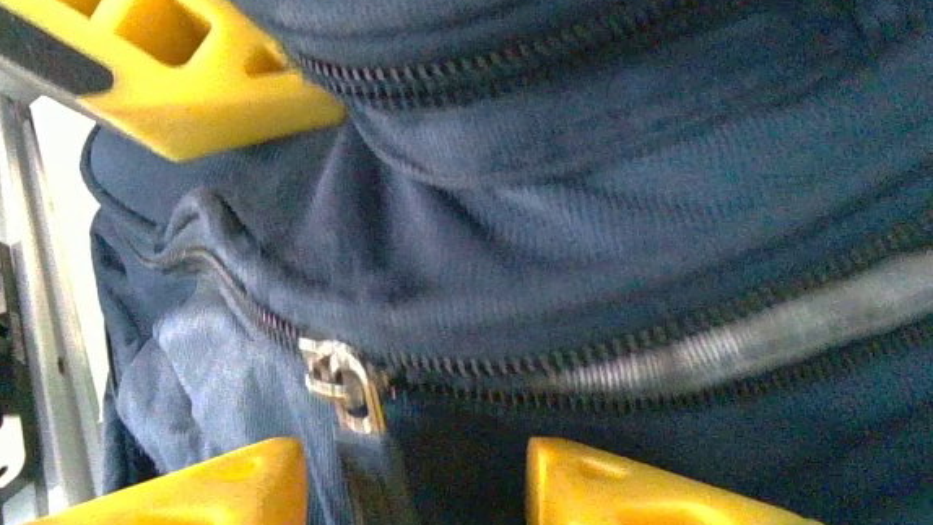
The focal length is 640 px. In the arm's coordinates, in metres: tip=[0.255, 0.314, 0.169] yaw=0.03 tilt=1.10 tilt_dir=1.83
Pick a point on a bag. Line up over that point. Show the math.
Bag: at (613, 213)
Spot straight below the gripper: (417, 471)
Error right in the picture ≈ 0.036 m
Error up in the picture ≈ 0.021 m
Picture right, in the arm's axes = (cos(yaw), sin(yaw)) = (cos(0.03), sin(0.03)) = (1.000, 0.030)
Picture up, in the arm's axes = (-sin(yaw), cos(yaw)) = (-0.030, 1.000)
Move = error right × picture right + error up × picture up = 0.036 × (1.000, 0.030) + 0.021 × (-0.030, 1.000) = (0.035, 0.022) m
Target = tip + move = (0.255, 0.314) + (0.035, 0.022) = (0.290, 0.336) m
Distance to move = √(0.035² + 0.022²) = 0.041 m
Already lined up (within 0.02 m)? 0.041 ≥ 0.02, so no
